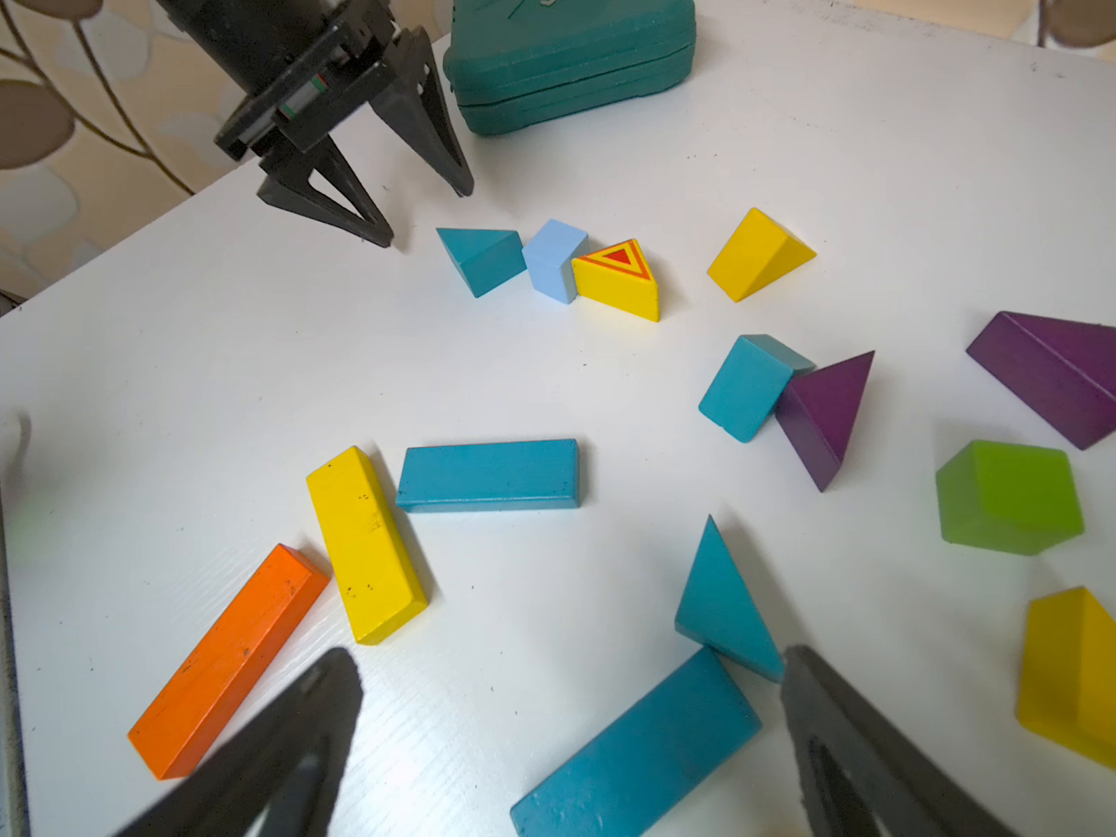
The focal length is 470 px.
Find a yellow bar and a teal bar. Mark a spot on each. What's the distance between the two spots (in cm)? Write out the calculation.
Yellow bar: at (365, 543), depth ≈ 22.7 cm
Teal bar: at (489, 473), depth ≈ 23.0 cm
Offset across the image ≈ 6.7 cm
Depth offset = 23.0 - 22.7 = 0.3 cm
Distance = sqrt(offset across the image^2 + depth offset^2) = sqrt(6.7^2 + 0.3^2) = 6.7 cm
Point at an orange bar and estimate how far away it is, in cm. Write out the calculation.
Position in the image: (229, 659)
Edges: (199, 643), (254, 685)
Size in the image = sqrt((254 - 199)^2 + (685 - 643)^2) = 69 px
Physical size ≈ 3.3 cm
Depth = focal length * physical size / size in the image = 470 * 3.3 / 69 = 22.5 cm
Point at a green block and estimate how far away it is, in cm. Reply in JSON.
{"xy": [1009, 497], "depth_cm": 17.0}
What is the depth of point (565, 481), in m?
0.221
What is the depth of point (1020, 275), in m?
0.246
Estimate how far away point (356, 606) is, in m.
0.213
